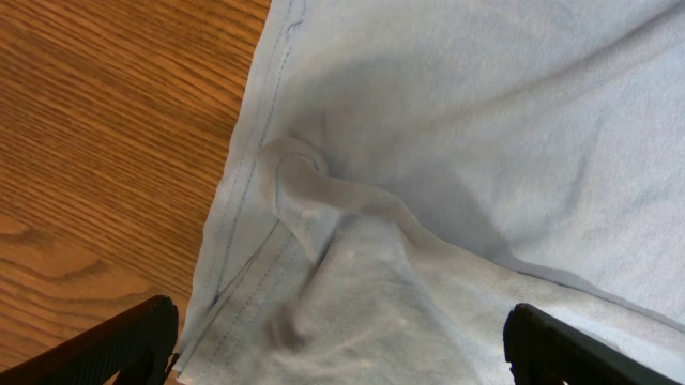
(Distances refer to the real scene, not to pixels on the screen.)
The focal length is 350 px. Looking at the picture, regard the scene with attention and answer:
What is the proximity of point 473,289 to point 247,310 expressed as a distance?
0.111m

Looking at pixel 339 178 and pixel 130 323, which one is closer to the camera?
pixel 130 323

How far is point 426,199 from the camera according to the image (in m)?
0.161

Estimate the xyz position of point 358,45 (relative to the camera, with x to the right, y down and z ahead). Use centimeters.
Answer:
(0.6, -6.6, 15.4)

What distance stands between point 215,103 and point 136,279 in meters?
0.098

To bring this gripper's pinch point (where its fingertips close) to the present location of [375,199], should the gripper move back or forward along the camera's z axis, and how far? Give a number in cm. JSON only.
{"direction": "forward", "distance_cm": 6.7}

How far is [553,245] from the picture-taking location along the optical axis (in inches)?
6.28

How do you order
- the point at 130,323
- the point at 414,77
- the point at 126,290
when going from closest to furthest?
the point at 130,323 < the point at 414,77 < the point at 126,290

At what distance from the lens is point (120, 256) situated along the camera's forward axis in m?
0.174

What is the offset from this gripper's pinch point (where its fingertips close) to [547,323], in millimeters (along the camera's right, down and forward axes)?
(48, -4, -16)

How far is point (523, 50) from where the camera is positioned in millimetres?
149

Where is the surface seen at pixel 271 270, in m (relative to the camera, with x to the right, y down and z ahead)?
(-0.035, 0.037, 0.170)

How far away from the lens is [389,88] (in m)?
0.155

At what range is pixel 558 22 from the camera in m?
0.147

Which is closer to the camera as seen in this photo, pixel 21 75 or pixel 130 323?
pixel 130 323

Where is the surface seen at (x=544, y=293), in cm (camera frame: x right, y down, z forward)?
(9.4, 4.7, 16.2)

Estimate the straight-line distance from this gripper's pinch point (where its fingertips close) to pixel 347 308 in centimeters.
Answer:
7.8

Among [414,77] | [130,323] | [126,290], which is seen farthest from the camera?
[126,290]

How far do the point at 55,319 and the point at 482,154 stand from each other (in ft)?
0.761

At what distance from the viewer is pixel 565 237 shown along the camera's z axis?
15.9cm

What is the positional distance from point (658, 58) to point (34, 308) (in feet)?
1.055

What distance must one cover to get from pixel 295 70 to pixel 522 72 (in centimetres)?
10.0

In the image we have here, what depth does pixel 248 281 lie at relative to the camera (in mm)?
172

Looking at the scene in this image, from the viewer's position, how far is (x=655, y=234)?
156mm

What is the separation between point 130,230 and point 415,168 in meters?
0.143

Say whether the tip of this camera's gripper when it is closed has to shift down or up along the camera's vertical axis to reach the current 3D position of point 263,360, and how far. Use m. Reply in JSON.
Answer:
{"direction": "down", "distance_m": 0.052}

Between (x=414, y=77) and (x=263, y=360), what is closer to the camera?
(x=414, y=77)
